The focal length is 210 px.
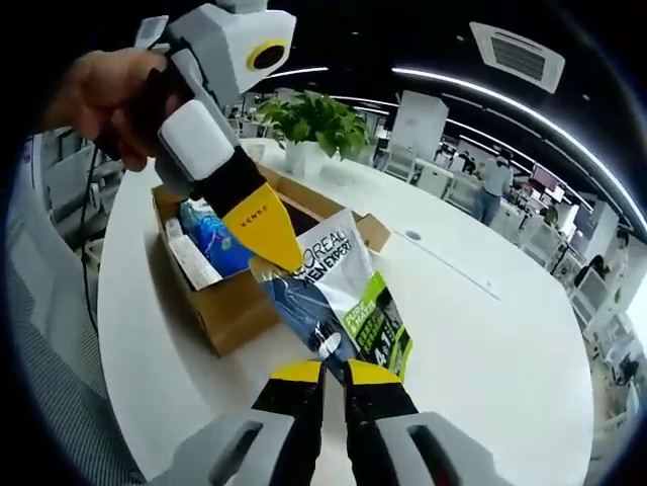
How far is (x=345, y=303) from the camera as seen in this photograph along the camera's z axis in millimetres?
124

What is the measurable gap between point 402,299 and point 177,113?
0.311 metres

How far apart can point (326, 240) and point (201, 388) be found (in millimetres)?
170

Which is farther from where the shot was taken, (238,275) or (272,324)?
(272,324)

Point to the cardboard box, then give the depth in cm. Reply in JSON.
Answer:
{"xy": [227, 304], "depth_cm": 14.6}

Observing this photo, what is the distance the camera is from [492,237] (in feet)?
2.228

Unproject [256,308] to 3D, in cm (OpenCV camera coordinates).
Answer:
(-6.8, 4.3, 17.6)

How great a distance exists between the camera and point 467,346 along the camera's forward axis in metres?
0.236

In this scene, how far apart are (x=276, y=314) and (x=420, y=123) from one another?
586.4 centimetres

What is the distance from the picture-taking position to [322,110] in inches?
21.47

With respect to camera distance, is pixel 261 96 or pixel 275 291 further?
pixel 261 96

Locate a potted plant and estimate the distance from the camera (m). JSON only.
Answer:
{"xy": [313, 122], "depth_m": 0.553}

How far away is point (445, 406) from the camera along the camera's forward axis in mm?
164

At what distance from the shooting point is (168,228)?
26.2cm

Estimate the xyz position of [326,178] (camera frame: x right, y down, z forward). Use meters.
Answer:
(-0.029, -0.286, 0.719)

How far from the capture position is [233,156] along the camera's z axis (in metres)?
0.071

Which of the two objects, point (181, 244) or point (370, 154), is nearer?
point (181, 244)

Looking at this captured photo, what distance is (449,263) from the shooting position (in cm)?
41.2

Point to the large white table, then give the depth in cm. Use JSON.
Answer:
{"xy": [485, 334], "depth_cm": 25.8}

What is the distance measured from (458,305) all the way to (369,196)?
44.6cm

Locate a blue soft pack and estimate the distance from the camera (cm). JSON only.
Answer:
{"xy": [207, 238], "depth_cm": 24.7}
